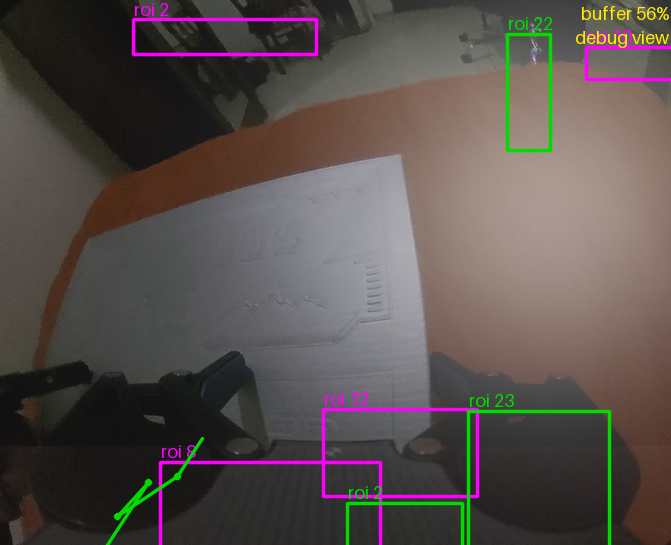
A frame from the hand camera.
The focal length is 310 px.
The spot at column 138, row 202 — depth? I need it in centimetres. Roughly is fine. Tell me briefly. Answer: 93 cm, roughly.
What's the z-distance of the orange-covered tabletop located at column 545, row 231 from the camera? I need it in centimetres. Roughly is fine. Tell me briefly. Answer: Maybe 42 cm.
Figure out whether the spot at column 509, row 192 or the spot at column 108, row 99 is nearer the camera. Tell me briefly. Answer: The spot at column 509, row 192, it seems.
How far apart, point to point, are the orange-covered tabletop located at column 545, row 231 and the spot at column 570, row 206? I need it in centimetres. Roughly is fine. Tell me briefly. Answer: Best guess: 8 cm.
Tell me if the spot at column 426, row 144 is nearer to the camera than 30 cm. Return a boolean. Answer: False
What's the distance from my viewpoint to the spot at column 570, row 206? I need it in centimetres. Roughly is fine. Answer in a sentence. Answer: It's roughly 42 cm from the lens.
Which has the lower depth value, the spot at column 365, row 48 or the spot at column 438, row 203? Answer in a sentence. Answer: Pretty sure it's the spot at column 438, row 203.
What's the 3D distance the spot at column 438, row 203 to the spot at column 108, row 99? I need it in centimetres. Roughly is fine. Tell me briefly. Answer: Around 156 cm, point to point.
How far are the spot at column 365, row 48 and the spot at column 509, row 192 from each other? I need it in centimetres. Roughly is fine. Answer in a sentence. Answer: That's roughly 218 cm.
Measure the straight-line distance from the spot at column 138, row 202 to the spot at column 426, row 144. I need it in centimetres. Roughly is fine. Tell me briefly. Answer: Just about 96 cm.
